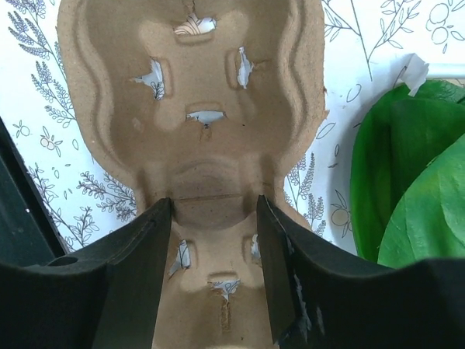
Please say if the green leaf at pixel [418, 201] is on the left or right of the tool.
Right
